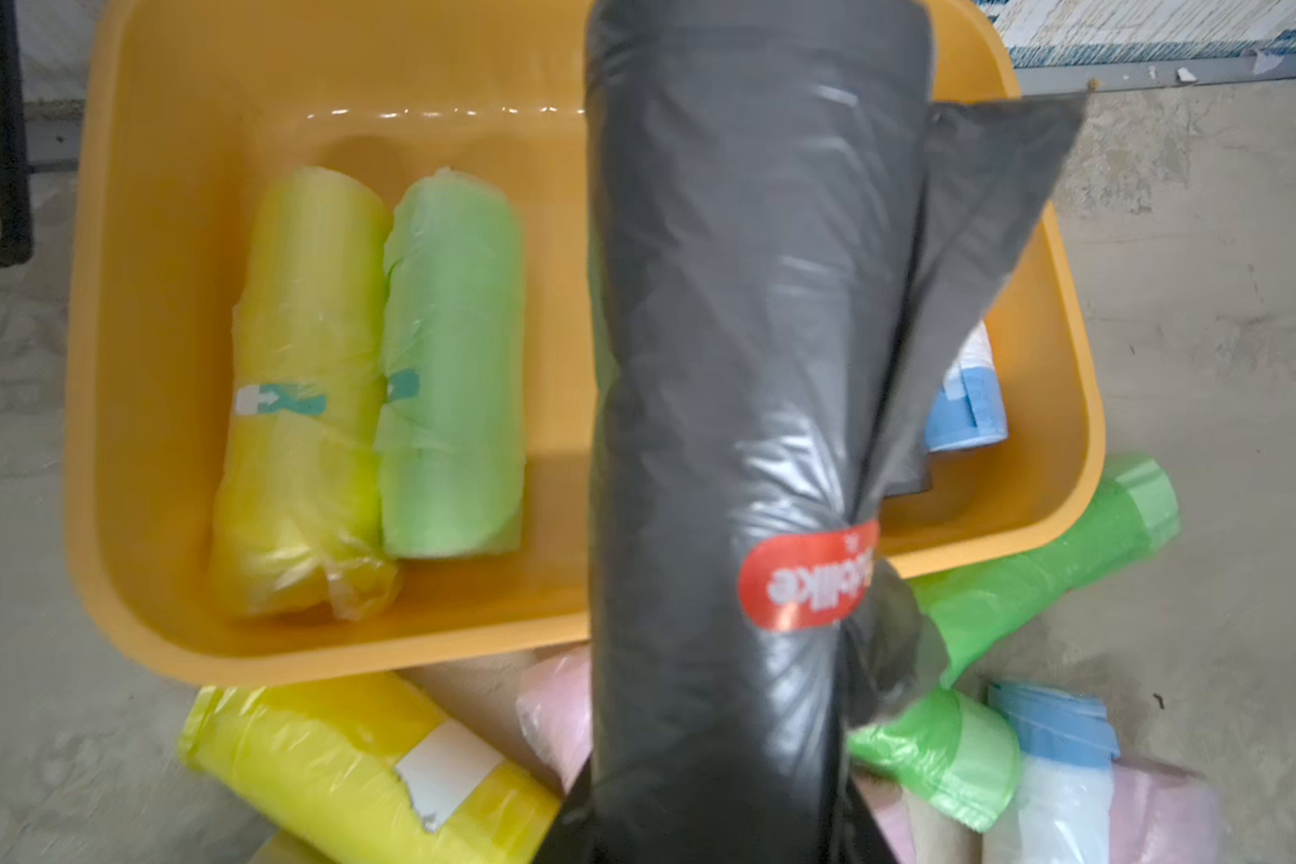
Query: Assuming the lens faces south, is the pink roll at x=1164, y=801 east or west of the green roll at x=451, y=425?
Result: west
Query: If a gradient fades the image to black at its bottom edge, which of the pink roll at x=1164, y=801 or the green roll at x=451, y=425 would be dimmed more?
Result: the pink roll
Query: Which way would a fan aimed from the green roll at x=451, y=425 at the pink roll at x=1164, y=801 push the air, right or left as seen by the camera?
Result: right
